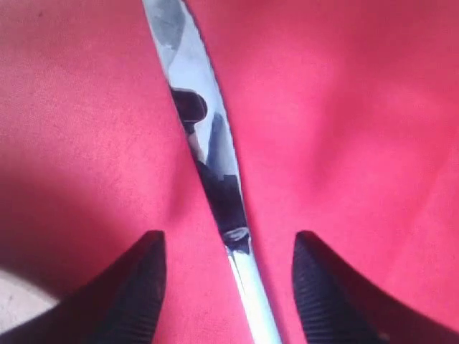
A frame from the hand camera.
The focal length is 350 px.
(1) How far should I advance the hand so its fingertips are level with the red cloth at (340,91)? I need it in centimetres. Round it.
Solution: Approx. 4 centimetres.
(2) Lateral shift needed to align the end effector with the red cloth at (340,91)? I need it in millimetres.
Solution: Should be 43 millimetres right.
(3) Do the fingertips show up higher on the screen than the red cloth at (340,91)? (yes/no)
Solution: No.
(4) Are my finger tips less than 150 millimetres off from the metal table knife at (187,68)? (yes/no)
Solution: Yes.
